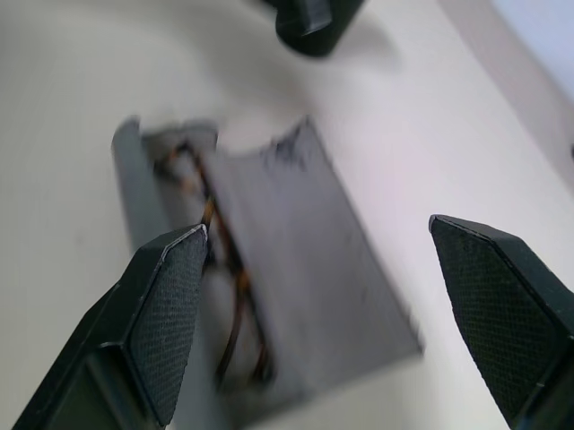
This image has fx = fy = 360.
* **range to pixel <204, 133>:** 0.231m.
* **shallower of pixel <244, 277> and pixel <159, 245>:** Pixel <159, 245>.
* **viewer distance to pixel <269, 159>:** 0.240m.
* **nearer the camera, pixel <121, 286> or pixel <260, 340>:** Pixel <121, 286>.
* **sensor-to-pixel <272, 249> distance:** 0.205m.
